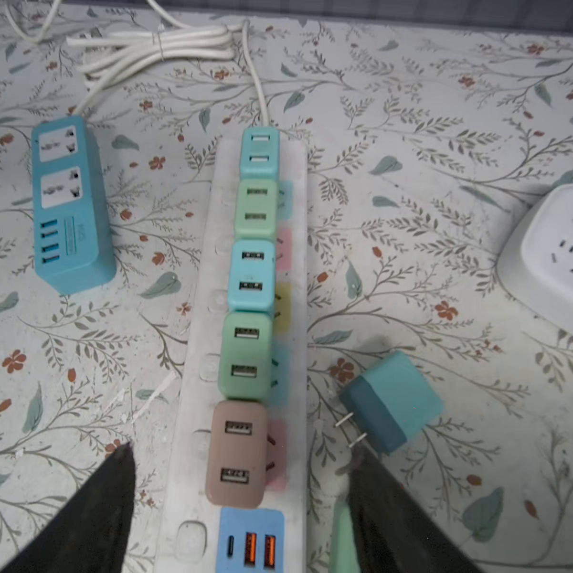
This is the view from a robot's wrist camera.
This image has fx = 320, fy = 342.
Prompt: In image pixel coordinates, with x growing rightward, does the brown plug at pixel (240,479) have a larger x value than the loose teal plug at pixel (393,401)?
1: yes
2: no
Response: 2

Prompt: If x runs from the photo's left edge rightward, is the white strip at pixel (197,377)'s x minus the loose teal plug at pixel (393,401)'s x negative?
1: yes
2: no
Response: 1

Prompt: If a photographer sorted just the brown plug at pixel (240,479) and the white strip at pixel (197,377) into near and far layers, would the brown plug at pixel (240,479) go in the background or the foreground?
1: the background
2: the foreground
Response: 2

